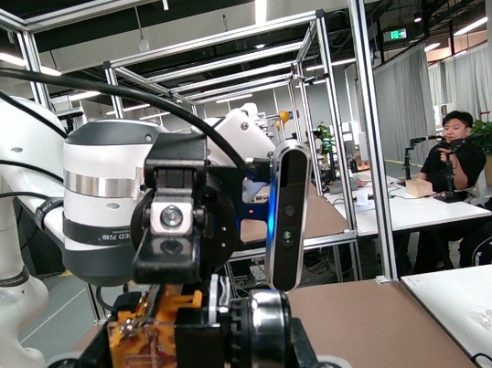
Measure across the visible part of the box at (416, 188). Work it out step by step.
True size: about 18.6 cm
Edges: (406, 188), (432, 188)
Size in the image = 432 - 406 = 26 px
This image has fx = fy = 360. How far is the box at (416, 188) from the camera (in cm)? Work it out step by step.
Distance = focal length * true size / size in the image = 360 * 18.6 / 26 = 257.5 cm
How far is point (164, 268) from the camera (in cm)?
12.2
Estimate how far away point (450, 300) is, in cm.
108.8
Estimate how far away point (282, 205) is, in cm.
19.7
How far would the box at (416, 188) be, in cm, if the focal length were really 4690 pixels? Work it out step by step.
Distance = focal length * true size / size in the image = 4690 * 18.6 / 26 = 3355.2 cm
